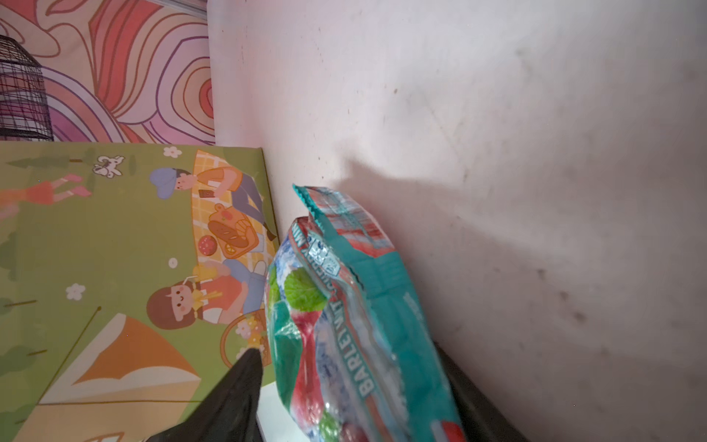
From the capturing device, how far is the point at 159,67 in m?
0.556

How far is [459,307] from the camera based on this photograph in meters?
0.084

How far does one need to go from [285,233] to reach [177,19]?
0.642m

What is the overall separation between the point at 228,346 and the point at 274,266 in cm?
9.2

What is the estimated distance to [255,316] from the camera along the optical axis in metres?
0.193

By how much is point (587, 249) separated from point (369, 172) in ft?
0.259

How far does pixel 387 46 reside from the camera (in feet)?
0.331

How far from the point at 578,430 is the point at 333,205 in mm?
91

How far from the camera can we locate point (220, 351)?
173 mm

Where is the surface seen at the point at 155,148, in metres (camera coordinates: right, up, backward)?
(-0.156, 0.057, -0.209)

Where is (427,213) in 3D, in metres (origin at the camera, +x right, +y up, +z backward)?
(0.033, 0.002, -0.092)

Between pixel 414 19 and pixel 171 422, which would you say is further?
pixel 171 422

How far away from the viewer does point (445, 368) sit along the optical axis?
7.7 centimetres

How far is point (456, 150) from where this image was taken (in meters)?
0.080

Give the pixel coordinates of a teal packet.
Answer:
(344, 305)

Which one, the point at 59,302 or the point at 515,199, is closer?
the point at 515,199

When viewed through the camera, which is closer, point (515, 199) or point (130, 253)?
point (515, 199)

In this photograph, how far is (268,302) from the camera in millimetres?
127
